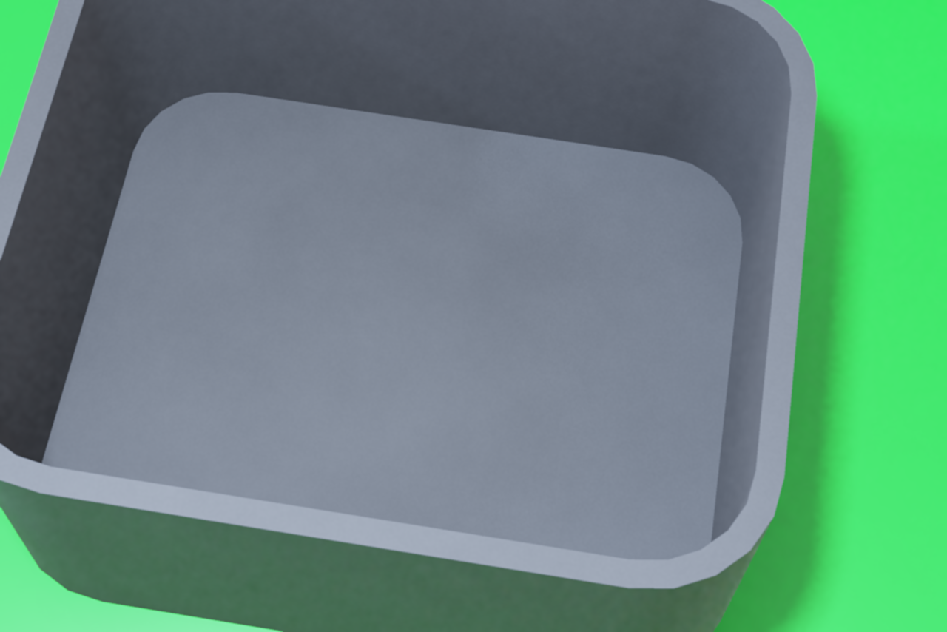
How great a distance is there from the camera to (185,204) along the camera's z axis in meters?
0.474

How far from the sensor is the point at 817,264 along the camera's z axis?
18.65 inches

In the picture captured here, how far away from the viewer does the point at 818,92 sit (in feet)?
1.637

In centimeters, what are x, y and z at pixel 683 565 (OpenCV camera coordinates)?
(4.3, 5.1, 35.6)

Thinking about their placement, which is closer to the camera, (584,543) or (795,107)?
(795,107)

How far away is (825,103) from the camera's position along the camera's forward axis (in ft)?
1.631

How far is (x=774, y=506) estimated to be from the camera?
362 mm

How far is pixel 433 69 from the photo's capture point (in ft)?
1.526

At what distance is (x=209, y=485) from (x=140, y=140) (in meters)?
0.105

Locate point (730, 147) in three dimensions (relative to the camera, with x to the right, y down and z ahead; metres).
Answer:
(0.069, -0.045, 0.464)

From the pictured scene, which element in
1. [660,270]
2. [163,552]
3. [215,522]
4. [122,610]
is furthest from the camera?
[660,270]

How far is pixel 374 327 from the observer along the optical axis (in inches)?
18.06

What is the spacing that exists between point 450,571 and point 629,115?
15.9 cm

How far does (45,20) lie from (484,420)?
0.179 m

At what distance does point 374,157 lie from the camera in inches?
18.99

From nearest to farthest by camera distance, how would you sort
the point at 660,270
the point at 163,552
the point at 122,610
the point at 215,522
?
the point at 215,522
the point at 163,552
the point at 122,610
the point at 660,270

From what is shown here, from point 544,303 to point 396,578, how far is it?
114 millimetres

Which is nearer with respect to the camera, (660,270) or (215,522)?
(215,522)

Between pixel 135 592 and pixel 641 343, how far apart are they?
0.145 meters

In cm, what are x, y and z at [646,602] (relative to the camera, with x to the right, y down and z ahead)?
(3.6, 6.0, 36.2)

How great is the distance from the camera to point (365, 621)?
0.405 meters

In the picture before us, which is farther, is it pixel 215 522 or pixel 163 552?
pixel 163 552

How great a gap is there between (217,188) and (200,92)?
3.1cm
